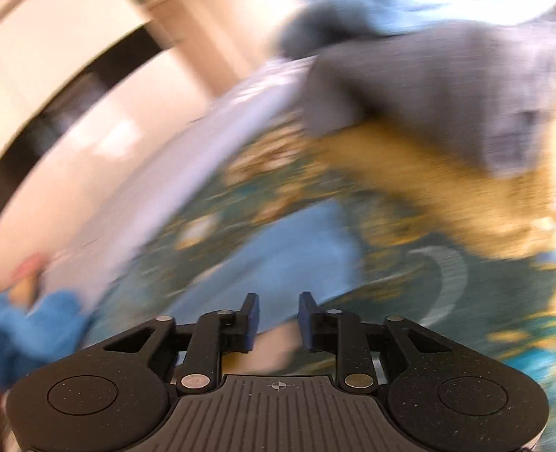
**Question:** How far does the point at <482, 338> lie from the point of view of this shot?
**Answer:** 3.9 in from the camera.

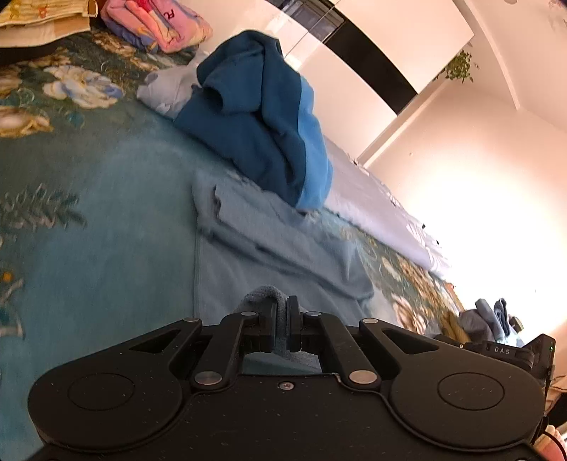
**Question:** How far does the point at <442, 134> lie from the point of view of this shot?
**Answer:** 109.5 in from the camera.

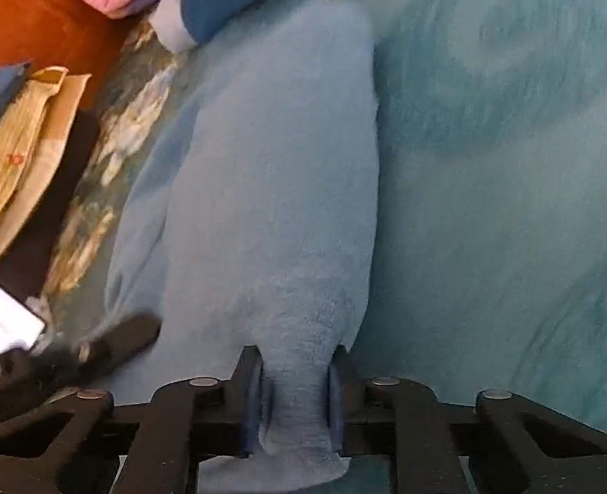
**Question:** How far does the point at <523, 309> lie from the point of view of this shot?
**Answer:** 5.7 in from the camera.

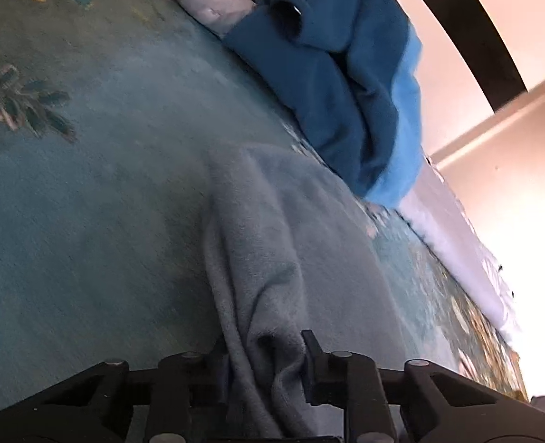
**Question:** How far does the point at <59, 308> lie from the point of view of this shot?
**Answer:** 4.7 in from the camera.

